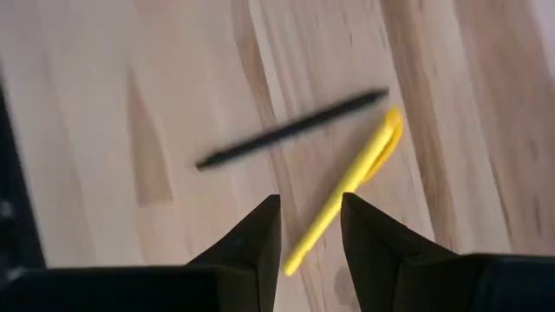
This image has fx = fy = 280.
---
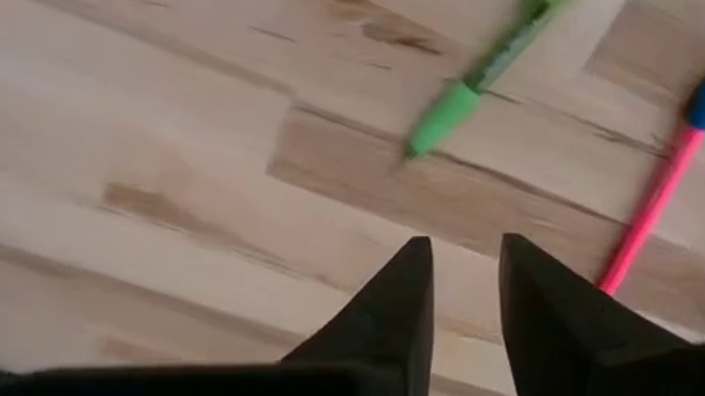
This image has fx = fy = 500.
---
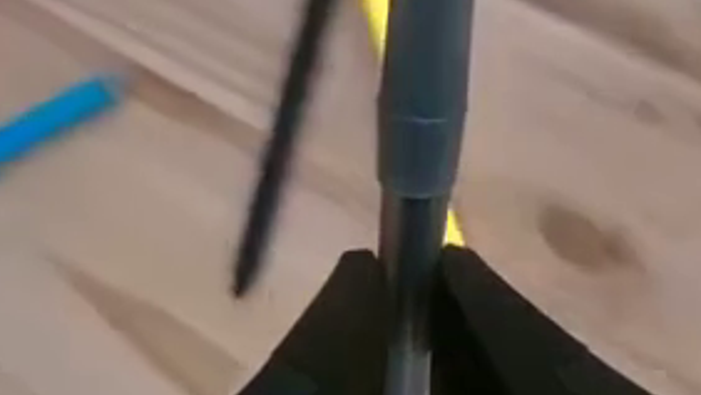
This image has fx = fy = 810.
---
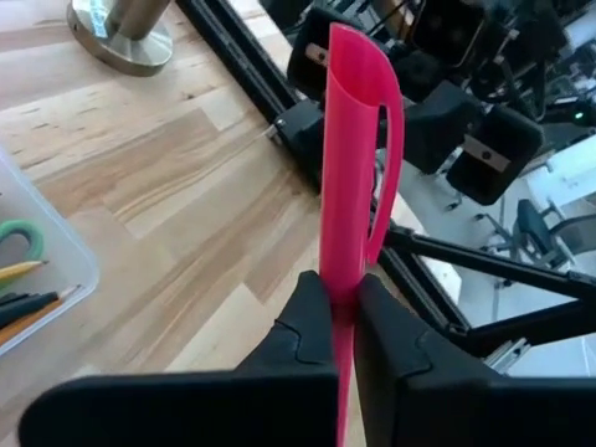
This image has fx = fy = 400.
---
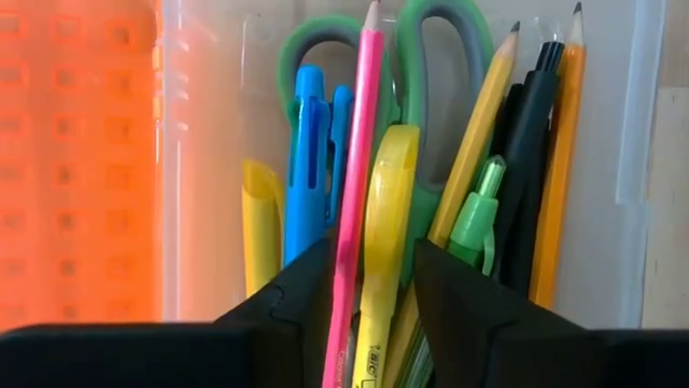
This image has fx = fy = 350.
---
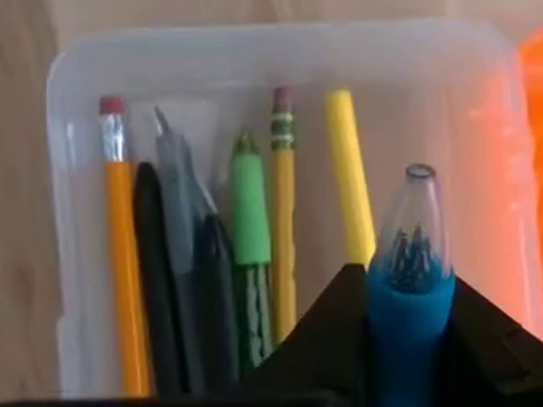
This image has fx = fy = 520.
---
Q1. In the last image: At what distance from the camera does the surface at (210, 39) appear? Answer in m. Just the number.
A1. 0.175

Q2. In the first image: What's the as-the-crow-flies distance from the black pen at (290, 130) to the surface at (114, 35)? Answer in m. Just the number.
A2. 0.162

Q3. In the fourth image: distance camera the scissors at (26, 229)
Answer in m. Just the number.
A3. 0.260

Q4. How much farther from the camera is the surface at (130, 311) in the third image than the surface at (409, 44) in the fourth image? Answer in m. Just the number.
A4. 0.076

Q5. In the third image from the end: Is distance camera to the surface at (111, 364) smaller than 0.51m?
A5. Yes.

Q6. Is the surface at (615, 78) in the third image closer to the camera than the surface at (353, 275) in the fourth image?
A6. No.

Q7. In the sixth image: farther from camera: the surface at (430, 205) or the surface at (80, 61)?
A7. surface at (80, 61)

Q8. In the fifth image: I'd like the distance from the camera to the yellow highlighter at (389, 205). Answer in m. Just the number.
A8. 0.098

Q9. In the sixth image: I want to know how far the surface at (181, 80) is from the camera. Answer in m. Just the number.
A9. 0.174

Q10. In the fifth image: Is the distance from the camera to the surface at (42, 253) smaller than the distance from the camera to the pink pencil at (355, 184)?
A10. No.

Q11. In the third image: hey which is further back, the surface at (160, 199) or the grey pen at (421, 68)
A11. surface at (160, 199)

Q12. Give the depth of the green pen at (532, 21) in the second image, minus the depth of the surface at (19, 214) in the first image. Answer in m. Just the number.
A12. -0.056

